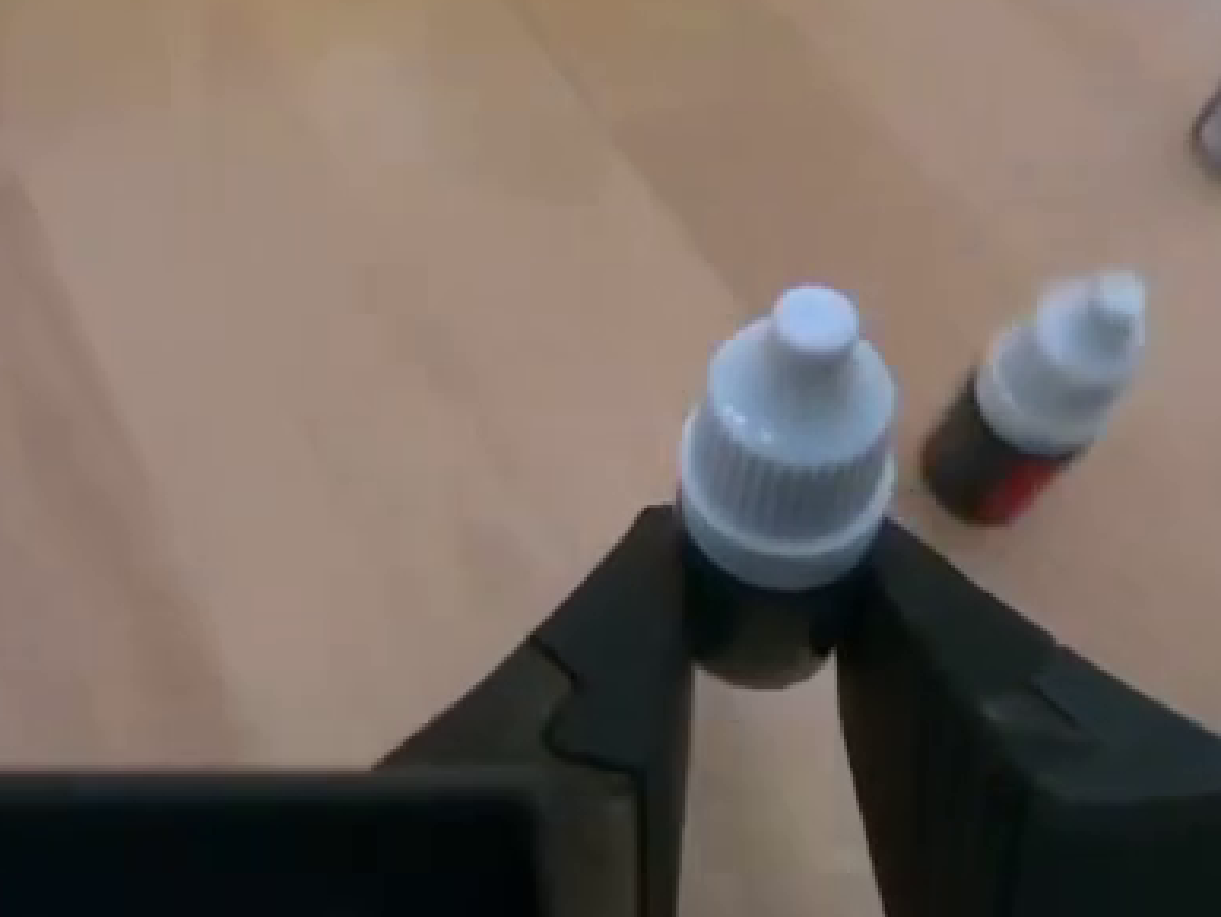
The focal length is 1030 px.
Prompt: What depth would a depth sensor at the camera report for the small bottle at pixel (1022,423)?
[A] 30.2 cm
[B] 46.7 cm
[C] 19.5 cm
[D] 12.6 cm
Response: D

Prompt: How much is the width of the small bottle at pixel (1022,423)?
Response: 1.6 cm

